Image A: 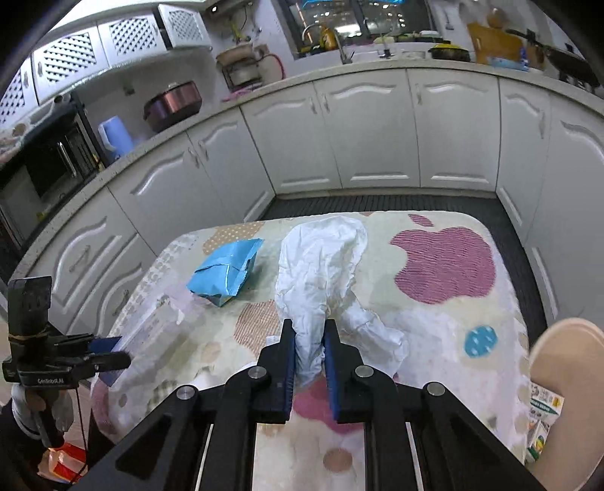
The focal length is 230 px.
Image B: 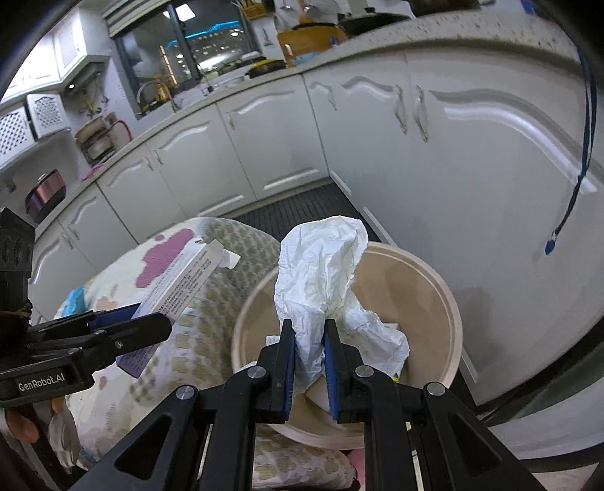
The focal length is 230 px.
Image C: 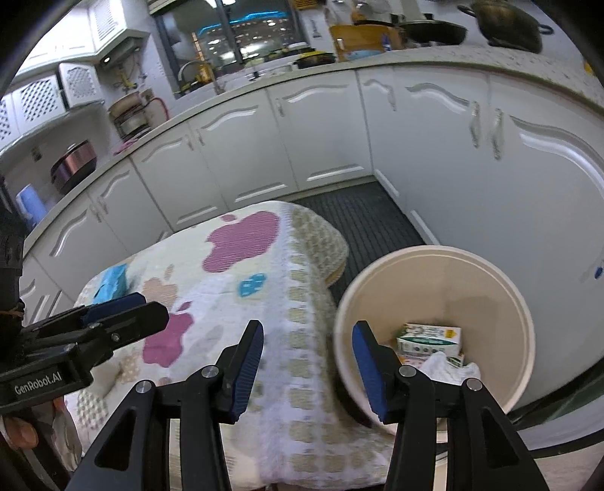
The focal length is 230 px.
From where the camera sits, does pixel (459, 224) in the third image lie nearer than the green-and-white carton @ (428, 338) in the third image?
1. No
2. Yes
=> 1.
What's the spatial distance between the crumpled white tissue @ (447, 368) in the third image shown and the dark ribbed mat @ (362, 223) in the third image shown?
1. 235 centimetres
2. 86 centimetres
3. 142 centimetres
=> 2.
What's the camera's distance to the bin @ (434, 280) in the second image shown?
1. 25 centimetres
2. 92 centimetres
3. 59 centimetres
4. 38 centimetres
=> 1.
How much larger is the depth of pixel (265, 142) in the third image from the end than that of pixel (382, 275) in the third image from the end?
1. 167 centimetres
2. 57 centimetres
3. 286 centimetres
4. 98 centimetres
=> 4.
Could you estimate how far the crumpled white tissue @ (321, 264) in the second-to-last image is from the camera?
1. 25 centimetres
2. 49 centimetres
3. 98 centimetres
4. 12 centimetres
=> 4.
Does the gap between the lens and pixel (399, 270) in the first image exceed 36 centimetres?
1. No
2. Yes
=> 1.
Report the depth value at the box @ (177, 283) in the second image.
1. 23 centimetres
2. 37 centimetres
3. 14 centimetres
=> 3.
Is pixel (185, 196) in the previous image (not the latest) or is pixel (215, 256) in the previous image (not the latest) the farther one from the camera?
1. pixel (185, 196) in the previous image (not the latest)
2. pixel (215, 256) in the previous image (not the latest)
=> 1.
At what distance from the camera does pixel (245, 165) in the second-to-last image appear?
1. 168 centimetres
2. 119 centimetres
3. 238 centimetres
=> 2.
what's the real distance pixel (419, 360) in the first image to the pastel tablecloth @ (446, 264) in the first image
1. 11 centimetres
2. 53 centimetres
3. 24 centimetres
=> 1.
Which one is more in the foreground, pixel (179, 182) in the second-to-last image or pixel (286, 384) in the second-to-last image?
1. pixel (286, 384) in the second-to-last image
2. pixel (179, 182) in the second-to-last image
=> 1.
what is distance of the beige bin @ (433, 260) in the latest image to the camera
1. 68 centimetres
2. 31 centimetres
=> 2.
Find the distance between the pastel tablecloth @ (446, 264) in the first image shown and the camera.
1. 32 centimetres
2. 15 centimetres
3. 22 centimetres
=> 3.
